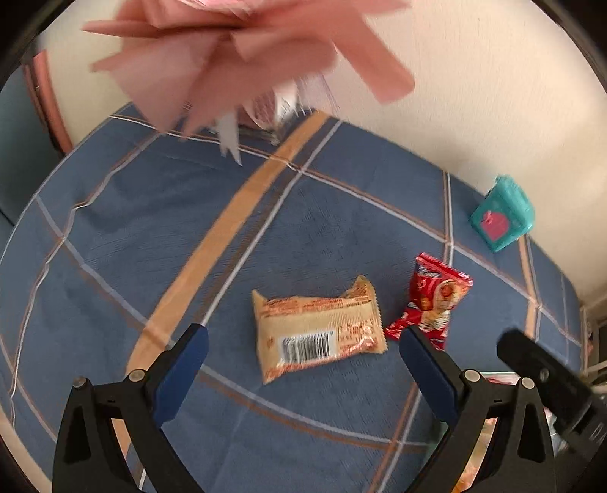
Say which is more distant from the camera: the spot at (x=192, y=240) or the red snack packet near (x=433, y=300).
the spot at (x=192, y=240)
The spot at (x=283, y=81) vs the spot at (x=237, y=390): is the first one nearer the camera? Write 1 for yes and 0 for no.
1
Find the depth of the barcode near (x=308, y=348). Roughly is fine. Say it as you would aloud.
fifteen centimetres
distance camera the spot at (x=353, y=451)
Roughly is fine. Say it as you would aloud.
fourteen centimetres
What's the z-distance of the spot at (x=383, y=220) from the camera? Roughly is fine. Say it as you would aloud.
twenty-four centimetres
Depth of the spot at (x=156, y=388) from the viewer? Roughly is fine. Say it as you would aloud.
six centimetres
